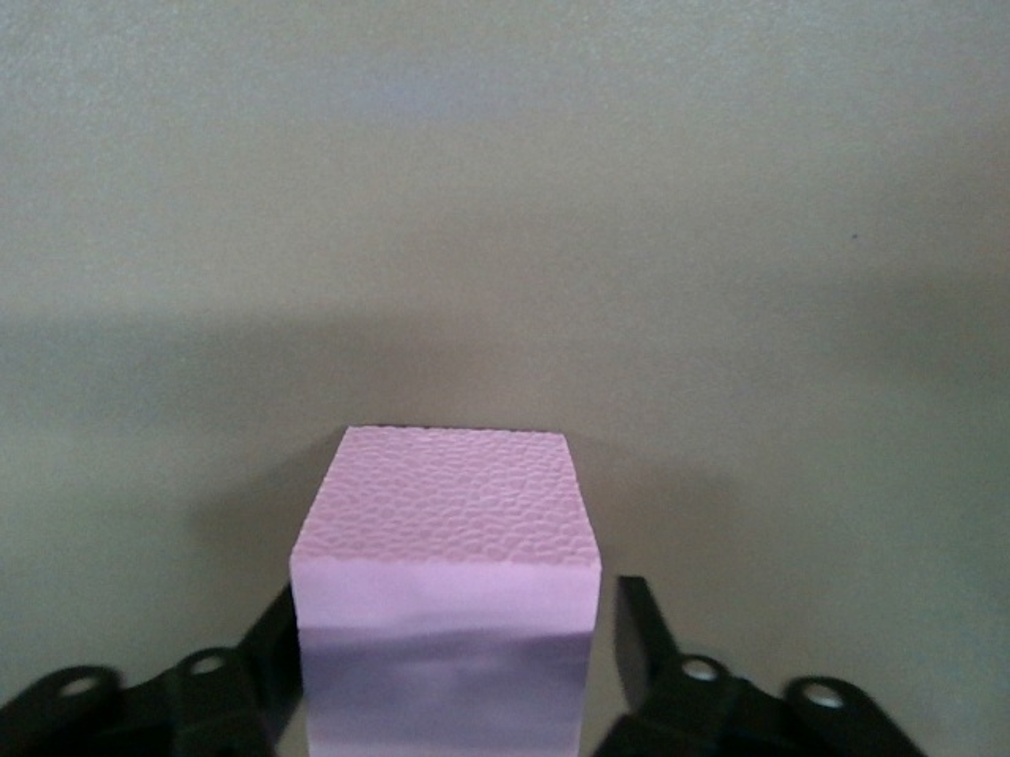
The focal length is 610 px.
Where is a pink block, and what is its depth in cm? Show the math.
Position in the image: (447, 559)
Edge pixels: (294, 592), (597, 592)
Span in pixels = 597 − 294 = 303 px
True span ≈ 5.8 cm
Depth = focal length × true span / span in pixels = 610 × 5.8 / 303 = 11.7 cm
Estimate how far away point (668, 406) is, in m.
0.180
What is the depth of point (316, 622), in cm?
11.9
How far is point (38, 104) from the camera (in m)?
0.143
